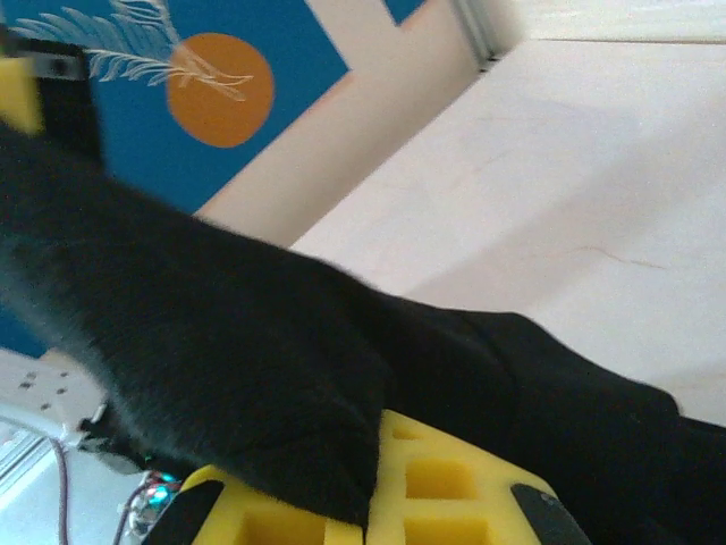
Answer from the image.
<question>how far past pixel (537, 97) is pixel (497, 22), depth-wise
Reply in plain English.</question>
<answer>The depth of pixel (497, 22) minus the depth of pixel (537, 97) comes out to 13.9 cm.</answer>
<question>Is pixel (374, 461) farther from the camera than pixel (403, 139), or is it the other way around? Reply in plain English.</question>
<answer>Of the two, pixel (374, 461) and pixel (403, 139), the farther is pixel (403, 139).</answer>
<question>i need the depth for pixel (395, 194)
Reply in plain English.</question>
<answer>From the viewpoint of this photo, pixel (395, 194) is 67.1 cm away.</answer>
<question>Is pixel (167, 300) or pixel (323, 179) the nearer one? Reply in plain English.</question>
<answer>Between pixel (167, 300) and pixel (323, 179), the lens is nearest to pixel (167, 300).</answer>
